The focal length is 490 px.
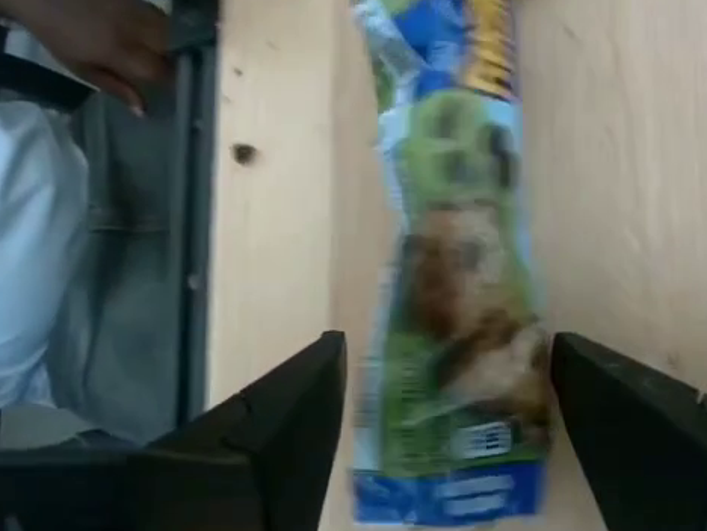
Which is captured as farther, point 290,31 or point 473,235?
point 290,31

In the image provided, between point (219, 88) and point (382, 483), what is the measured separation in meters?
0.13

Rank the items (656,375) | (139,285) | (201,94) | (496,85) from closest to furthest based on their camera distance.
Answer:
1. (656,375)
2. (496,85)
3. (201,94)
4. (139,285)

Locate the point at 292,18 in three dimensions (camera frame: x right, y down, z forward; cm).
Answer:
(-1.9, -7.6, 15.4)

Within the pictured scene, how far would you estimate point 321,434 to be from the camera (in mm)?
85

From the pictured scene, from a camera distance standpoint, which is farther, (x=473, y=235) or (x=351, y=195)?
(x=351, y=195)

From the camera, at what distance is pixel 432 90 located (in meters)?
0.10

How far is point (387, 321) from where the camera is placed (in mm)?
101

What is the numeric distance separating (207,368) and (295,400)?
0.09 meters

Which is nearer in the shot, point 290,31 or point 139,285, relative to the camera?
point 290,31

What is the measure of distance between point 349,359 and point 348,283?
2.0 cm

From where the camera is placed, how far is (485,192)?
0.10 meters

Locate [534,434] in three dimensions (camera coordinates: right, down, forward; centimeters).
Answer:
(3.7, 3.5, 9.7)

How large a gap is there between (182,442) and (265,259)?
9.2 cm

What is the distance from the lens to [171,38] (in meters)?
0.18

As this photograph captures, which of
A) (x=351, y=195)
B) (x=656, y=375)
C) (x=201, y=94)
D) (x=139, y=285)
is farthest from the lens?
(x=139, y=285)

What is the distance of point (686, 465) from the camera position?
0.197 ft

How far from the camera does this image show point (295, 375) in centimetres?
8.2

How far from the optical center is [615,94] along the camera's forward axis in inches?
4.16

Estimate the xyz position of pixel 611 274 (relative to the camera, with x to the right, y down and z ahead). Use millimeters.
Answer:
(57, 2, 103)

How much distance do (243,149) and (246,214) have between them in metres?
0.02

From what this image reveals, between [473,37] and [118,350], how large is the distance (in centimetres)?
48.2

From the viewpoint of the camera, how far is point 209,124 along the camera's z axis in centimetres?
16.8
